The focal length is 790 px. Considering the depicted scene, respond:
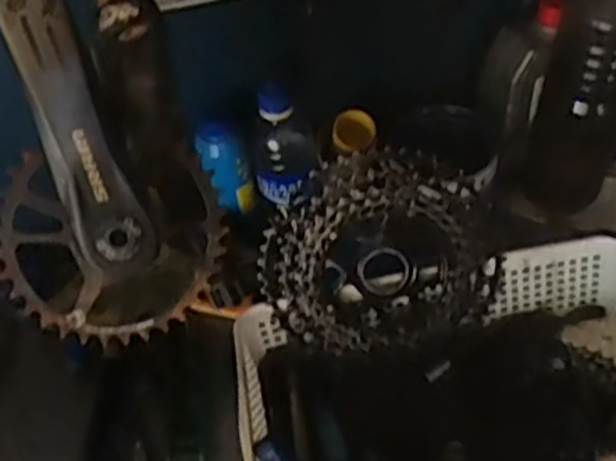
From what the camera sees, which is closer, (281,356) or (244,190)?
(281,356)

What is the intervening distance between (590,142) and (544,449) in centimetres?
29.1

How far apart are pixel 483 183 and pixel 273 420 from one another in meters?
0.29

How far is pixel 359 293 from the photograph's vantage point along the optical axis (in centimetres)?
65.3

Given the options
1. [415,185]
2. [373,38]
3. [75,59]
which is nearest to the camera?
[75,59]

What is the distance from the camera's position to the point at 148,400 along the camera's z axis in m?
0.68

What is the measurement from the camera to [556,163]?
2.457 feet

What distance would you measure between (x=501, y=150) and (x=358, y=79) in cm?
16.3

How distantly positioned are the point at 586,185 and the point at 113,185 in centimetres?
50.4

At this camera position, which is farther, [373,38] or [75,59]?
[373,38]

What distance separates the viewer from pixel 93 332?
0.48m

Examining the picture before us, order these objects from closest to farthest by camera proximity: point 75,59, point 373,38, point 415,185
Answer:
point 75,59 → point 415,185 → point 373,38

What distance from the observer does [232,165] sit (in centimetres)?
73.4

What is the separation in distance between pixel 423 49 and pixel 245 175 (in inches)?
7.88

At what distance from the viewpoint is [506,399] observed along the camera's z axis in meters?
0.64

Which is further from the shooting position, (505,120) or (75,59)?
(505,120)

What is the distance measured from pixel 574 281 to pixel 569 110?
0.15 metres

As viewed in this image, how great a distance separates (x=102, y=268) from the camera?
18.04 inches

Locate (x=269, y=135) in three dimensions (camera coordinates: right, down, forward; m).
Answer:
(-0.036, -0.088, 0.726)

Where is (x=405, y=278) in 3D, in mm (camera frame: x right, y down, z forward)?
(80, 40, 652)

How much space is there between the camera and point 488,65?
28.60 inches

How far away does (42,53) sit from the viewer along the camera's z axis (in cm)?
41.6

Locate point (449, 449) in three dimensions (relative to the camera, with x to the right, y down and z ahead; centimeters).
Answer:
(11.0, 17.1, 61.7)
